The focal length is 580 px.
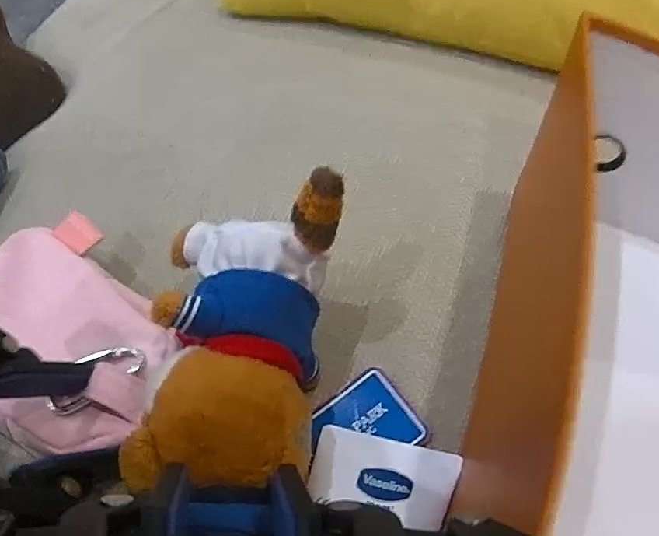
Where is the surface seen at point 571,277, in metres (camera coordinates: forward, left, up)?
(0.140, -0.062, -0.001)

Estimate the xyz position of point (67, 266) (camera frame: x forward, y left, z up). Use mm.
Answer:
(234, 112, 3)

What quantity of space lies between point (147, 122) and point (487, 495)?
28.1 cm

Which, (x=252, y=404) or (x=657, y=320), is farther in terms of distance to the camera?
(x=657, y=320)

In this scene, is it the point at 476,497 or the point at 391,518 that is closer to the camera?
the point at 391,518

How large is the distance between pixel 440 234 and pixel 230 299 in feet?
0.391

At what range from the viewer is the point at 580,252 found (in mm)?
139

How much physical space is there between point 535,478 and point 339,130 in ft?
0.777

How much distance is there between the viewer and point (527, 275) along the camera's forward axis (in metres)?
0.197

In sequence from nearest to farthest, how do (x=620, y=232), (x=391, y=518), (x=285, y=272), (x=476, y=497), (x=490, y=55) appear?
(x=391, y=518) < (x=476, y=497) < (x=285, y=272) < (x=620, y=232) < (x=490, y=55)

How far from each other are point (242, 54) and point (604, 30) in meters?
0.240

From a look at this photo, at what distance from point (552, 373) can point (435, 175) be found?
0.181 metres

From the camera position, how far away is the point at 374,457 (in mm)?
207

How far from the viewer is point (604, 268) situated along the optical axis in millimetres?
268

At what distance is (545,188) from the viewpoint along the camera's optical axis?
0.668 ft

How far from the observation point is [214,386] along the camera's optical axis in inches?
7.03

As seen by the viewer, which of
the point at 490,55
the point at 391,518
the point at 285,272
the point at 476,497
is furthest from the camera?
the point at 490,55

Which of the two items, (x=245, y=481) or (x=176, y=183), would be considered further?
(x=176, y=183)

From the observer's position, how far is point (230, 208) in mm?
291

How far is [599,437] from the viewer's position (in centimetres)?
22.6

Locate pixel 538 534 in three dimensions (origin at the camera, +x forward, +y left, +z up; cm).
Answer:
(10.3, -4.3, -5.1)

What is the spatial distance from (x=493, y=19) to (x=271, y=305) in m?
0.231

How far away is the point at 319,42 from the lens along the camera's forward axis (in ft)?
1.200
